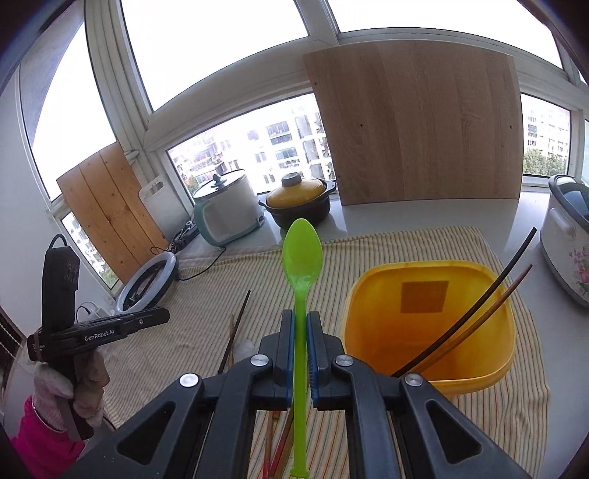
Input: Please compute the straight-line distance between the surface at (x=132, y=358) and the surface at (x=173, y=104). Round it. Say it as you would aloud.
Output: Seventy-two centimetres
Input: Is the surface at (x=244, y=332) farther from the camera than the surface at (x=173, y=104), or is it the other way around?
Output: The surface at (x=173, y=104)
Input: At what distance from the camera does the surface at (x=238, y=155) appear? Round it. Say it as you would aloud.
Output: Sixty-seven centimetres
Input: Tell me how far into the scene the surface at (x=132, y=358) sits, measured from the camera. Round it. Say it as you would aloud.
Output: Thirty-six centimetres
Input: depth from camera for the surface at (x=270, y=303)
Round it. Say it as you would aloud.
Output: Thirty-nine centimetres
